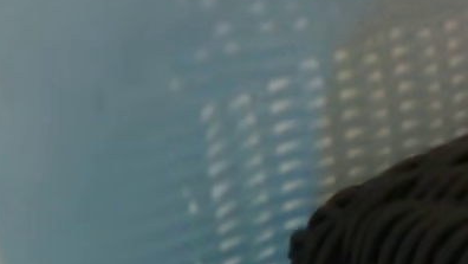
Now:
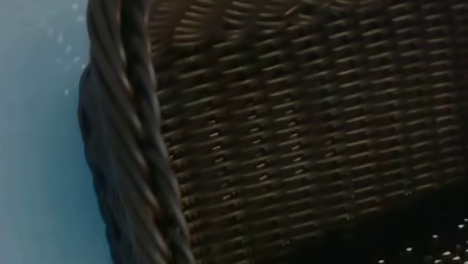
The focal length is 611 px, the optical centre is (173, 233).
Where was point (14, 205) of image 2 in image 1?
out of view
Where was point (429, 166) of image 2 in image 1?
out of view
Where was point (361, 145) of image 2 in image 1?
out of view
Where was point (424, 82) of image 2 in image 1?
out of view
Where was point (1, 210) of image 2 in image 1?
out of view
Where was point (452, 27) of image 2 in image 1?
out of view
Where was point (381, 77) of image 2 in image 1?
out of view
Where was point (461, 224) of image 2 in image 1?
out of view
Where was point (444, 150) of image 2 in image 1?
out of view
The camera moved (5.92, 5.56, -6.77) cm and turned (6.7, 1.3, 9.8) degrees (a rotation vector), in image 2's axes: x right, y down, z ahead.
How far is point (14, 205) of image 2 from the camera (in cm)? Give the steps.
Match in image 1: out of view, so can't triangulate
Depth ≈ 24.0 cm
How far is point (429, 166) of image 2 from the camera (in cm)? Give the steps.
Match in image 1: out of view, so can't triangulate
Depth ≈ 32.3 cm
